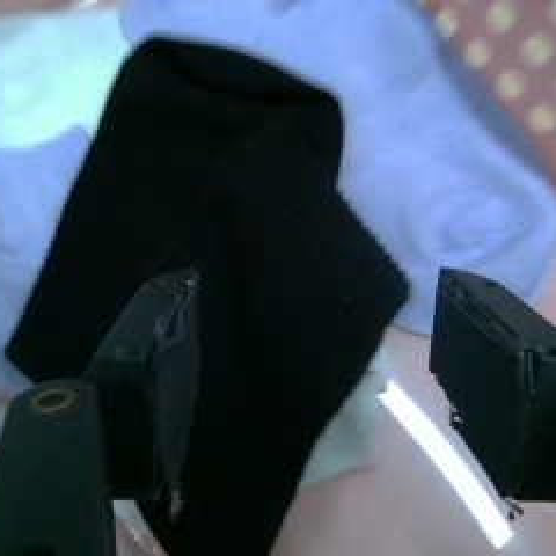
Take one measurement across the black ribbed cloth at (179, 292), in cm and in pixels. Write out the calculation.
Physical size ~ 9.9 cm
Edges: (53, 238), (362, 371)
Size in pixels = sqrt((362 - 53)**2 + (371 - 238)**2) = 336 px
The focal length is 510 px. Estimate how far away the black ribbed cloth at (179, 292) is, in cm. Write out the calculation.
Distance = focal length * physical size / size in pixels = 510 * 9.9 / 336 = 15.0 cm
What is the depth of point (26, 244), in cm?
15.4
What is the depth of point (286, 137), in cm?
15.8
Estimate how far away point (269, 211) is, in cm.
14.7
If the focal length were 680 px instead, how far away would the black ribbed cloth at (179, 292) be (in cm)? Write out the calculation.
Distance = focal length * physical size / size in pixels = 680 * 9.9 / 336 = 20.0 cm
